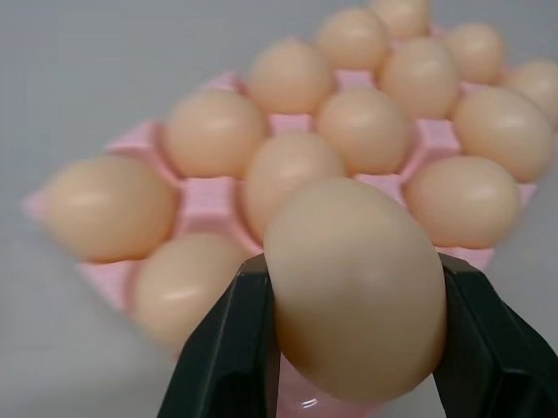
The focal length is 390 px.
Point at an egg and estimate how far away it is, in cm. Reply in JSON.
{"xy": [109, 206], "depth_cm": 12.3}
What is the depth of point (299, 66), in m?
0.161
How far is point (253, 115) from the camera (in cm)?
14.8
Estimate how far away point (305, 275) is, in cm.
7.6
